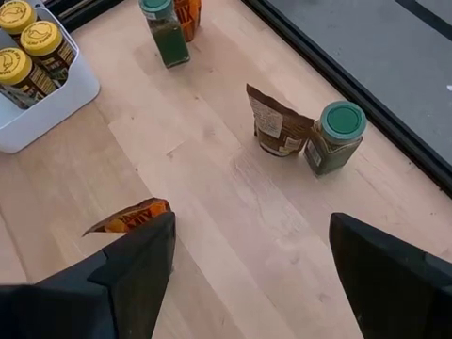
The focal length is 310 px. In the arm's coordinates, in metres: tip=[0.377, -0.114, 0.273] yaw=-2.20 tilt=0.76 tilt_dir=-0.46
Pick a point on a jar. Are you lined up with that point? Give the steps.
Jar: at (339, 132)
Spot straight below the gripper: (269, 272)
Gap right in the image ≈ 0.078 m
Gap up in the image ≈ 0.126 m
Image right, in the arm's axes = (cos(yaw), sin(yaw)) = (cos(-2.20), sin(-2.20)) = (-0.589, -0.808)
Image up, in the arm's axes = (-sin(yaw), cos(yaw)) = (0.808, -0.589)
Move = gap right × image right + gap up × image up = 0.078 × (-0.589, -0.808) + 0.126 × (0.808, -0.589) = (0.056, -0.137) m
Goal = tip + move = (0.377, -0.114) + (0.056, -0.137) = (0.433, -0.251) m
Length of the move = √(0.056² + (-0.137)²) = 0.148 m
Lined up (within 0.02 m)? 0.148 ≥ 0.02, so no
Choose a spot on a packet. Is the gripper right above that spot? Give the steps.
Packet: at (271, 120)
Spot straight below the gripper: (269, 272)
Gap right in the image ≈ 0.012 m
Gap up in the image ≈ 0.161 m
Image right, in the arm's axes = (cos(yaw), sin(yaw)) = (cos(-2.20), sin(-2.20)) = (-0.589, -0.808)
Image up, in the arm's axes = (-sin(yaw), cos(yaw)) = (0.808, -0.589)
Move = gap right × image right + gap up × image up = 0.012 × (-0.589, -0.808) + 0.161 × (0.808, -0.589) = (0.123, -0.105) m
Goal = tip + move = (0.377, -0.114) + (0.123, -0.105) = (0.500, -0.219) m
Length of the move = √(0.123² + (-0.105)²) = 0.162 m
Lined up (within 0.02 m)? 0.162 ≥ 0.02, so no
